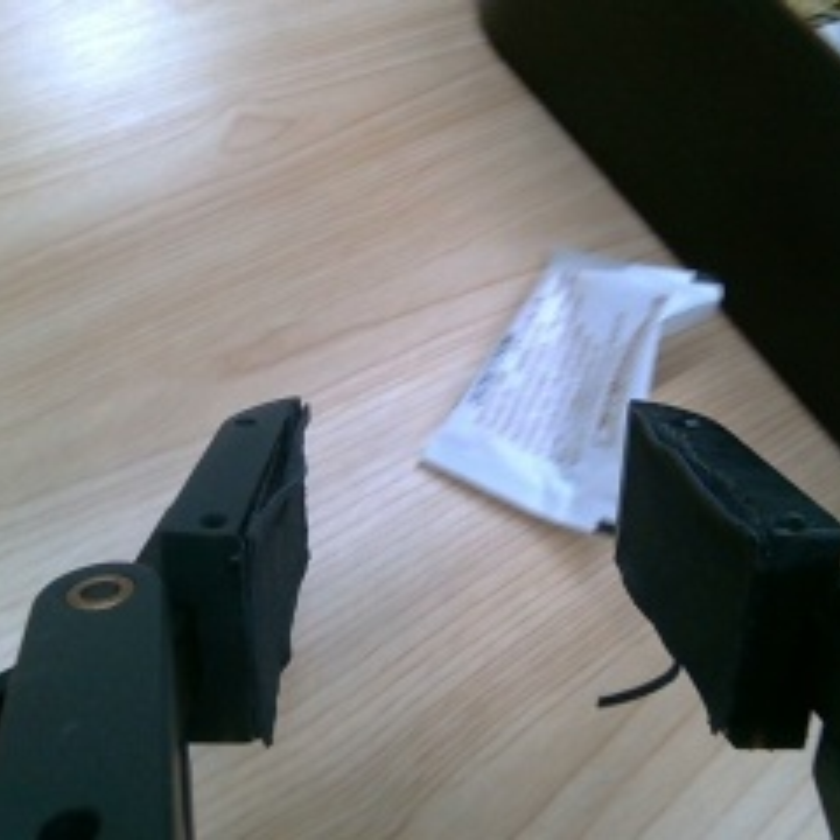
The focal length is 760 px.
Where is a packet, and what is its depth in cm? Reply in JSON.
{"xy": [530, 439], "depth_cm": 16.1}
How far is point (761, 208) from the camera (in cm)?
16.9
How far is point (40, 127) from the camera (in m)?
0.181
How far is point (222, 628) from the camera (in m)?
0.074
